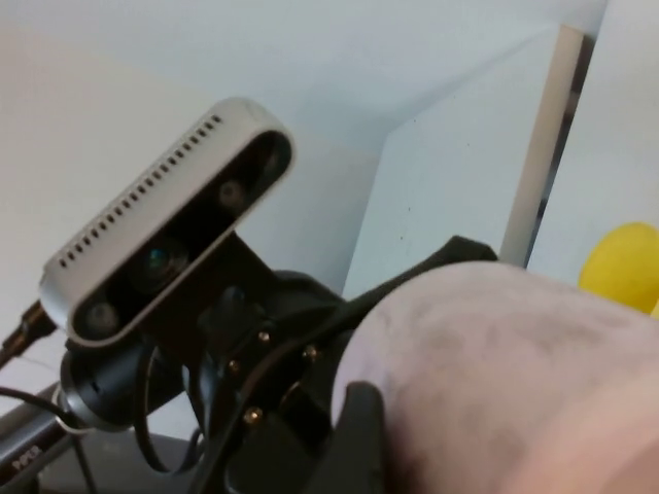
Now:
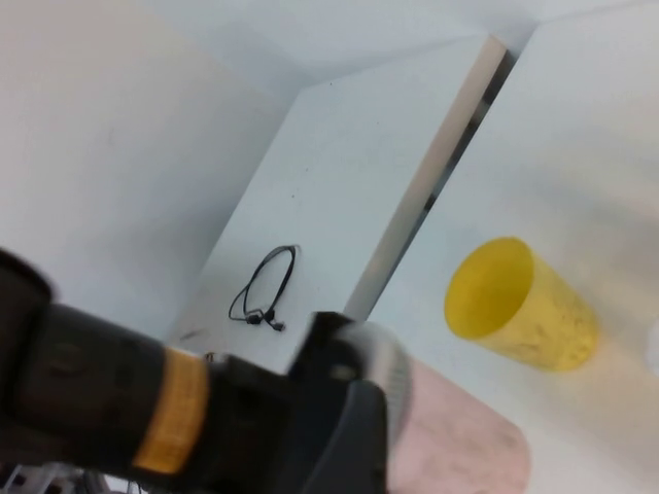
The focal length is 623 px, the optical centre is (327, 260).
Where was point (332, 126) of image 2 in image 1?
[424, 160]
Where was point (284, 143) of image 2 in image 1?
[383, 190]
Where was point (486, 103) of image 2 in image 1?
[576, 93]
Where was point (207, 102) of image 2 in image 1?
[303, 171]
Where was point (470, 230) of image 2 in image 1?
[590, 226]
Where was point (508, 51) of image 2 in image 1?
[585, 34]
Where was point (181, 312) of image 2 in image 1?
hidden
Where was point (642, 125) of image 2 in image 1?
out of view
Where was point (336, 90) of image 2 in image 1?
[420, 125]
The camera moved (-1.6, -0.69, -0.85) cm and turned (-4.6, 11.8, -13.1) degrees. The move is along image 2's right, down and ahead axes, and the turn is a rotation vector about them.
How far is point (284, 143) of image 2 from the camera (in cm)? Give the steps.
Match in image 1: (383, 190)
Lens distortion: small
Corrected for the turn = (383, 190) rotated by (4.6, -11.8, 13.1) degrees = (276, 139)
Disparity in x = 276 - 284 = -8 px, too small to triangulate
Depth ≈ 116.1 cm
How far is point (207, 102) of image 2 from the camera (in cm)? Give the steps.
Match in image 1: (303, 171)
Lens distortion: small
Corrected for the turn = (303, 171) rotated by (4.6, -11.8, 13.1) degrees = (199, 98)
Disparity in x = 199 - 207 = -8 px, too small to triangulate
Depth ≈ 137.3 cm
